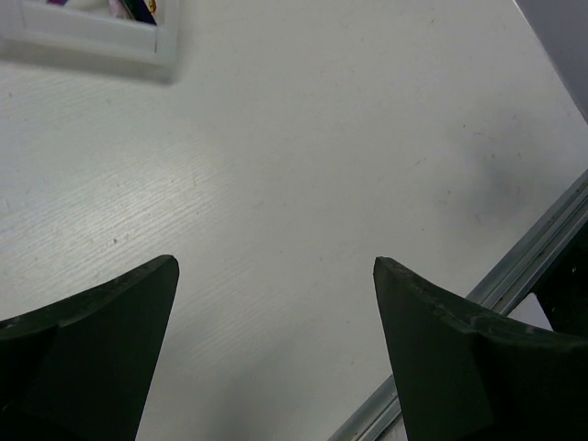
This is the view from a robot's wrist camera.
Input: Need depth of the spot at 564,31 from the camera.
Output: about 57.8 centimetres
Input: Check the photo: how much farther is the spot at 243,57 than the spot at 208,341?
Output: about 6.3 centimetres
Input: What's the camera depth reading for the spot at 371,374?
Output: about 34.4 centimetres
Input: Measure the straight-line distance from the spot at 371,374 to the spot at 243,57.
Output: about 33.5 centimetres
